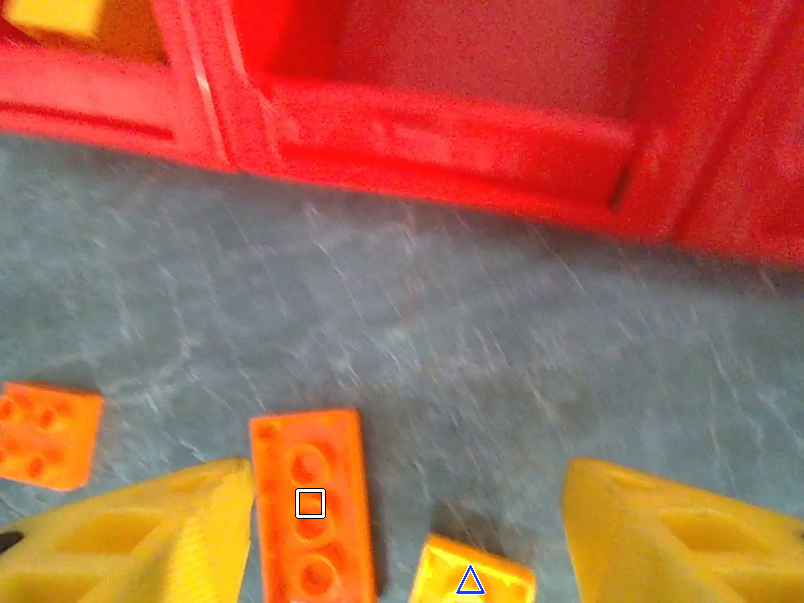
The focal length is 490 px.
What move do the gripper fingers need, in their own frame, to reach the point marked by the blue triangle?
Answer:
To touch the point marked by the blue triangle, the robot must shift its gripper 1.7 centimeters to the right, 5.9 centimeters down and 2.0 centimeters forward.
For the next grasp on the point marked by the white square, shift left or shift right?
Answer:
To line up with the point marked by the white square, the gripper must shift left.
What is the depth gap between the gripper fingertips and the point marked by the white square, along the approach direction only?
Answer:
Measured along the approach axis, the fingertips are short of the point marked by the white square by 3.5 centimeters.
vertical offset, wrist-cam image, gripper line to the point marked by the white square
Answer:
To bring the jaws onto the point marked by the white square vertically in the wrist view, the gripper should travel 4.6 centimeters down.
